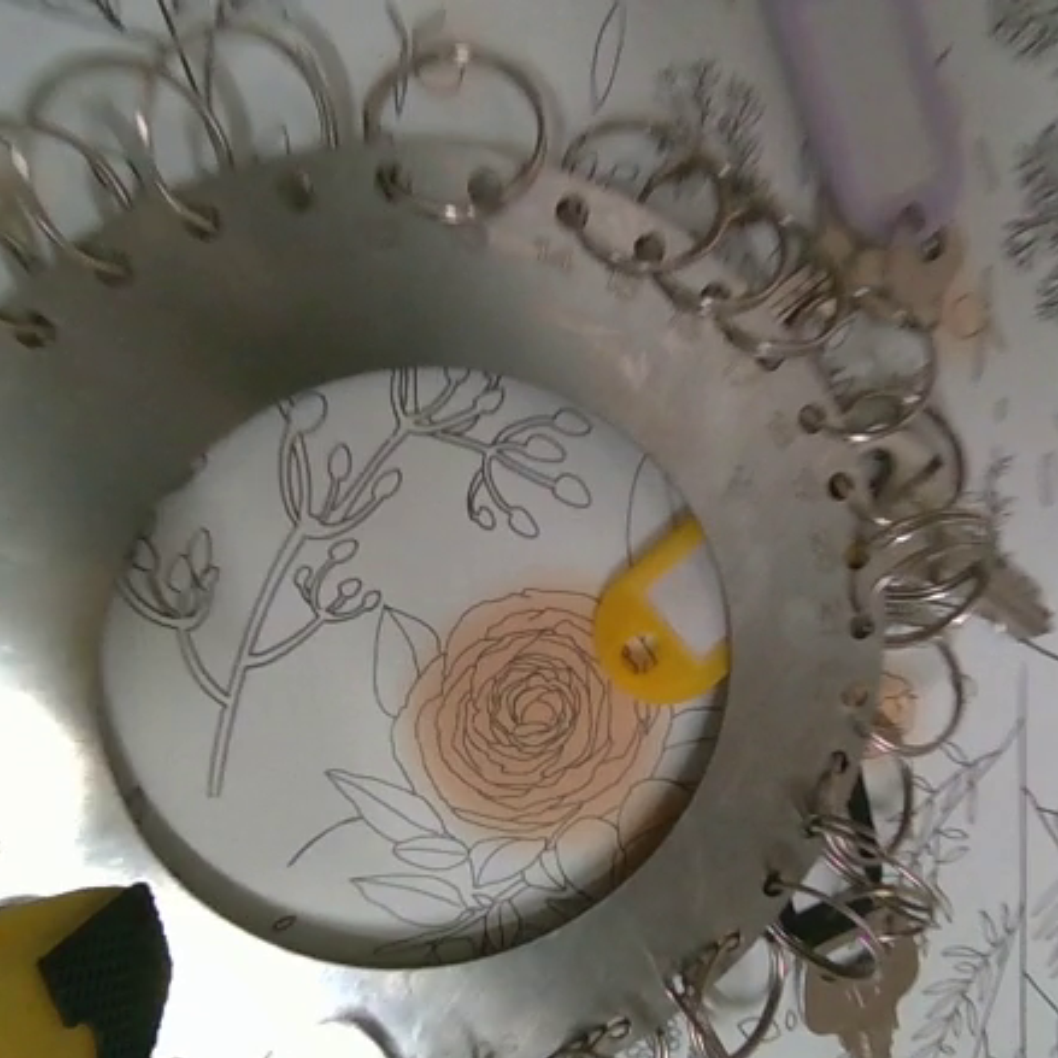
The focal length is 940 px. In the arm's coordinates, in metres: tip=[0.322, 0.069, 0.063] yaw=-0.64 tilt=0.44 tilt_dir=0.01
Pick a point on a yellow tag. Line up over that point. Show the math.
Yellow tag: pixel (647, 656)
Where the gripper would land: (500, 750)
Gap right in the image ≈ 0.023 m
Gap up in the image ≈ 0.012 m
Image right, in the arm's axes = (cos(yaw), sin(yaw)) = (cos(-0.64), sin(-0.64)) = (0.802, -0.597)
Image up, in the arm's axes = (-sin(yaw), cos(yaw)) = (0.597, 0.802)
Move = gap right · image right + gap up · image up = 0.023 · (0.802, -0.597) + 0.012 · (0.597, 0.802) = (0.026, -0.004) m
Target = tip + move = (0.322, 0.069) + (0.026, -0.004) = (0.348, 0.065) m
Distance to move = √(0.026² + (-0.004)²) = 0.026 m
Lined up before moving (within 0.02 m)? 0.026 ≥ 0.02, so no
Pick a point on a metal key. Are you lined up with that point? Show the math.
Metal key: pixel (849, 1011)
Where the gripper would land: (500, 750)
Gap right in the image ≈ 0.063 m
Gap up in the image ≈ -0.059 m
Image right, in the arm's axes = (cos(yaw), sin(yaw)) = (cos(-0.64), sin(-0.64)) = (0.802, -0.597)
Image up, in the arm's axes = (-sin(yaw), cos(yaw)) = (0.597, 0.802)
Move = gap right · image right + gap up · image up = 0.063 · (0.802, -0.597) + (-0.059) · (0.597, 0.802) = (0.015, -0.085) m
Target = tip + move = (0.322, 0.069) + (0.015, -0.085) = (0.337, -0.016) m
Distance to move = √(0.015² + (-0.085)²) = 0.086 m
Lined up (within 0.02 m)? 0.086 ≥ 0.02, so no
